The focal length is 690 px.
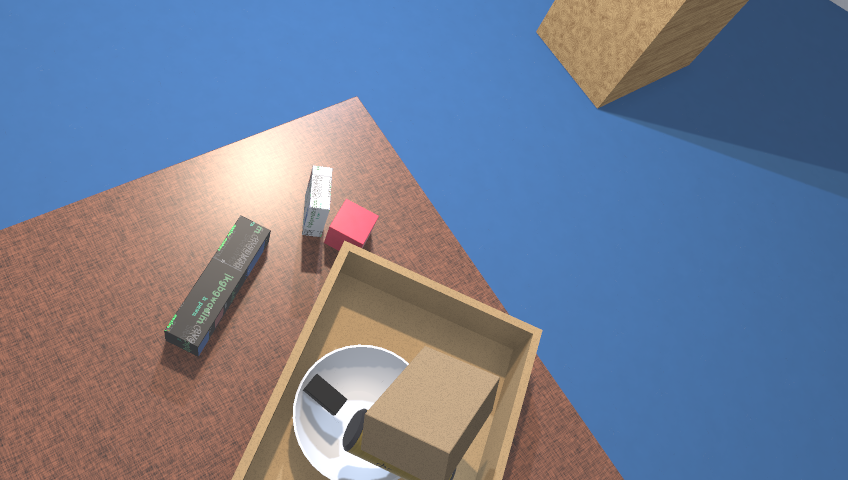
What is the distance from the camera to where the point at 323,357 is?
892mm

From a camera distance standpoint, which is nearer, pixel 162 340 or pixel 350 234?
pixel 162 340

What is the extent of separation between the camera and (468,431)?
2.581 ft

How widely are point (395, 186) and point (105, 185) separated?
3.937 ft

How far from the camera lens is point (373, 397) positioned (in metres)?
0.93

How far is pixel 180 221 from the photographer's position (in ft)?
3.17

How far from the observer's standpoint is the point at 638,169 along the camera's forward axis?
99.33 inches

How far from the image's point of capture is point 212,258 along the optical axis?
2.998ft

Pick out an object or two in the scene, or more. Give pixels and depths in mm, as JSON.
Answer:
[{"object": "block", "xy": [325, 394], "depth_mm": 866}, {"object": "cube", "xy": [350, 226], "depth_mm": 976}]

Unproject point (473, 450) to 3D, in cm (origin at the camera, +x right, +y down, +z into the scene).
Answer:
(6.7, 28.4, 93.6)

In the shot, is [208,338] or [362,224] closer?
[208,338]

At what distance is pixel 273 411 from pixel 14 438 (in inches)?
11.61

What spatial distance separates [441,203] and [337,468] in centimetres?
143.0

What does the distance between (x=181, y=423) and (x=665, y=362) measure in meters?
1.72

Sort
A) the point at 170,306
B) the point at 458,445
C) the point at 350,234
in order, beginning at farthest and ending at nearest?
the point at 350,234 > the point at 170,306 > the point at 458,445

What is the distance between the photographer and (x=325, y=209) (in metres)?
0.94

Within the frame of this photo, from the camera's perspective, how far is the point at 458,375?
2.774ft

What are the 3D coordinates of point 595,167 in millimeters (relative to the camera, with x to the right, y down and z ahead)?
(610, -258, 2470)
